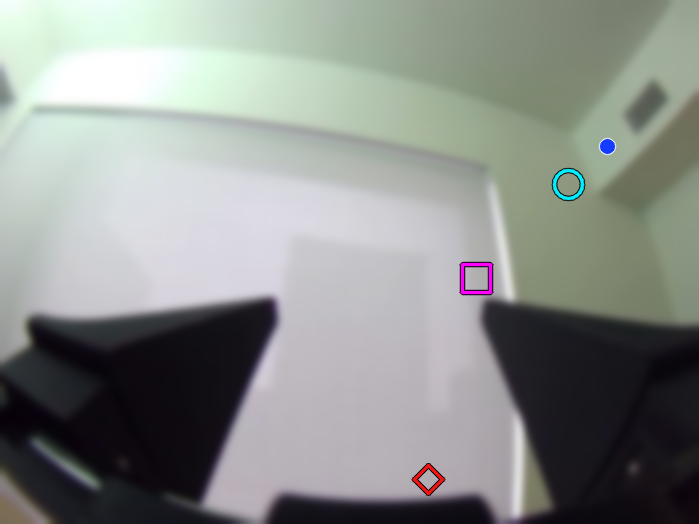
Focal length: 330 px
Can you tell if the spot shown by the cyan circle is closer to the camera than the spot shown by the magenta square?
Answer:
No
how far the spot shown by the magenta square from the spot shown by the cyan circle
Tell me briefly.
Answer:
Around 67.4 centimeters.
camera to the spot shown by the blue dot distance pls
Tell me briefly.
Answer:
Roughly 103.0 centimeters from the viewpoint.
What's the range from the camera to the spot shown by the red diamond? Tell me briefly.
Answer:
Its depth is about 61.2 centimeters.
